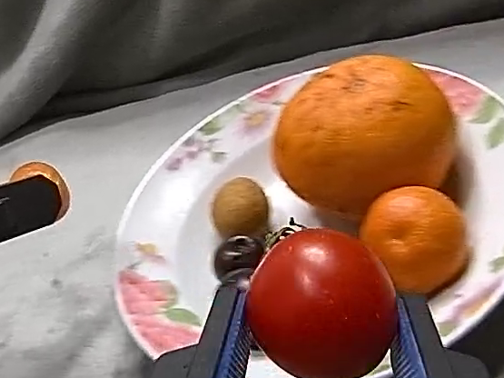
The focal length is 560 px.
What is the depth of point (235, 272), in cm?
20.9
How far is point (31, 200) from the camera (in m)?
0.176
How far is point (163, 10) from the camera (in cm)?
34.9
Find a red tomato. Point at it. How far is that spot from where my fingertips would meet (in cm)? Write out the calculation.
Where the fingertips would meet: at (318, 320), depth ≈ 12.9 cm
Red tomato: at (321, 295), depth ≈ 10.4 cm
Forward = object depth - fingertip depth = 10.4 - 12.9 = -2.5 cm
Right of the fingertips ≈ 0.0 cm
Down from the fingertips ≈ -1.2 cm
Distance = √(forward² + right² + down²) = √((-2.5)² + 0.0² + (-1.2)²) = 2.8 cm
